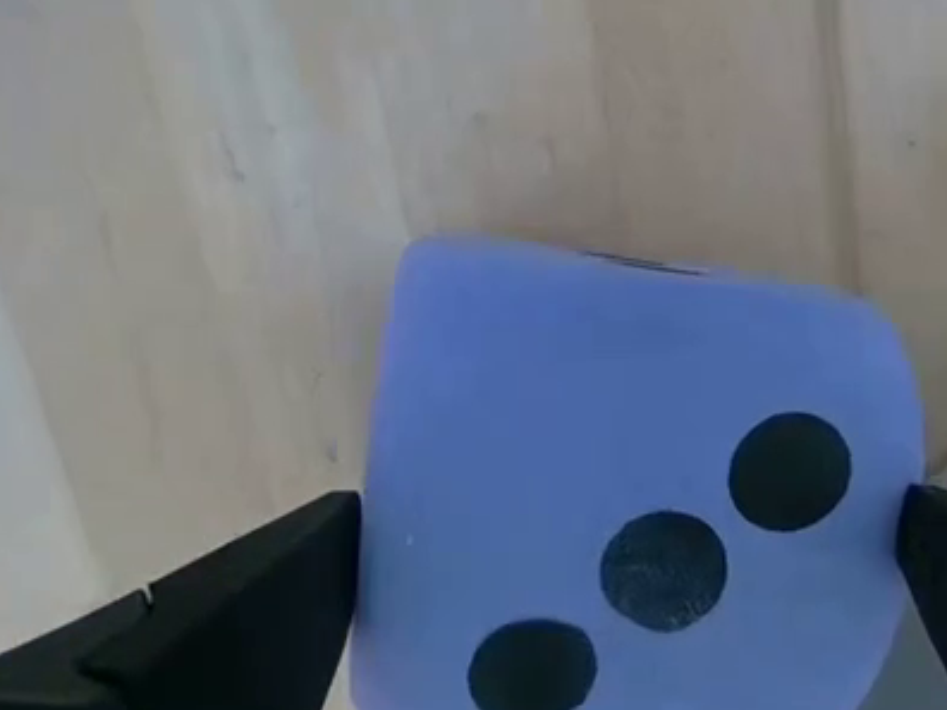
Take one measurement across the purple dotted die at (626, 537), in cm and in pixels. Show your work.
Actual span ≈ 7.4 cm
Edges: (365, 501), (901, 576)
Span in the image = √((901 − 365)² + (576 − 501)²) = 541 px
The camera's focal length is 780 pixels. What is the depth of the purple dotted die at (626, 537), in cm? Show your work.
Depth = focal length × actual span / span in the image = 780 × 7.4 / 541 = 10.7 cm
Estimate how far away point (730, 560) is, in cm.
10.4
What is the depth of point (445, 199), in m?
0.169
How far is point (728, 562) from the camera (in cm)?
10.4
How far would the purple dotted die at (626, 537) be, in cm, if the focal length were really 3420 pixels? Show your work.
Depth = focal length × actual span / span in the image = 3420 × 7.4 / 541 = 46.8 cm
